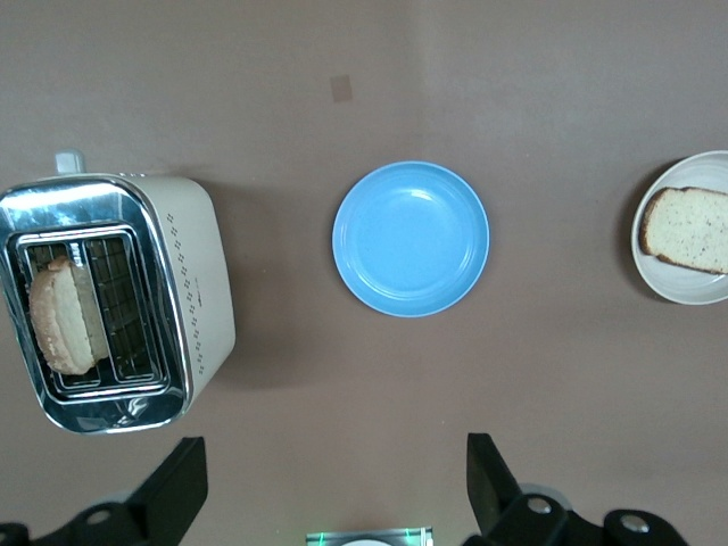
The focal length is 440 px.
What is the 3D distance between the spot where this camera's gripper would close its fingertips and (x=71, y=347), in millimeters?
327

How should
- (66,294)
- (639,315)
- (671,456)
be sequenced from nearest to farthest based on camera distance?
(66,294)
(639,315)
(671,456)

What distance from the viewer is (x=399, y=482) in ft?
2.166

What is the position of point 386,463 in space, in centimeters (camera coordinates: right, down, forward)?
(2.7, 27.6, 65.3)

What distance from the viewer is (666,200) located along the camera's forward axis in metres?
0.559

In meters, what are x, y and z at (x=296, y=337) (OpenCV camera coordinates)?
(-0.098, 0.082, 0.606)

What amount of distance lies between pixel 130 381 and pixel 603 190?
0.598 meters

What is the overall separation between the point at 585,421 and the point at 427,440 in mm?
235

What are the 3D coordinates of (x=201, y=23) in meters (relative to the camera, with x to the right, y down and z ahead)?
(-0.197, -0.302, 0.519)

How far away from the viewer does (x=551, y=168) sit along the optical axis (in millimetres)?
565

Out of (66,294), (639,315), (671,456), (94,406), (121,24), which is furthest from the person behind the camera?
(671,456)

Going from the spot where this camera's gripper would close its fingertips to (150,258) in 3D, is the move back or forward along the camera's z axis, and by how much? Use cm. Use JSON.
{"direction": "forward", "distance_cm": 23.2}

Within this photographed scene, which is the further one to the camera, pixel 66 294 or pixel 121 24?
pixel 121 24

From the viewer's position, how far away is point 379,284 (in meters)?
0.584

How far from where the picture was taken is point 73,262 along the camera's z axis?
395 mm

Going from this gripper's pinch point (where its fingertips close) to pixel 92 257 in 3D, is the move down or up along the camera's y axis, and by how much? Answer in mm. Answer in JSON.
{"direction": "up", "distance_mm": 81}

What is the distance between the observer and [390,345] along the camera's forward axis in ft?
2.007

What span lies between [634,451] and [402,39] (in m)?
0.668

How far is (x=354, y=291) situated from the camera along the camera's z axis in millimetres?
571

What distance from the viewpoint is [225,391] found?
2.038 feet

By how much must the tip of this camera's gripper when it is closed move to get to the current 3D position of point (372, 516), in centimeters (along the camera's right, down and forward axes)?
(1.8, 30.5, 50.9)

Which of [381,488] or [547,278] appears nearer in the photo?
[547,278]

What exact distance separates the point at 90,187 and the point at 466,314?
45.7 cm

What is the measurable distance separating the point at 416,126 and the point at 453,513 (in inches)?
22.44

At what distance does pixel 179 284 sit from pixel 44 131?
0.313 metres

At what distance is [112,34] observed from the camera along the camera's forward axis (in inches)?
20.43
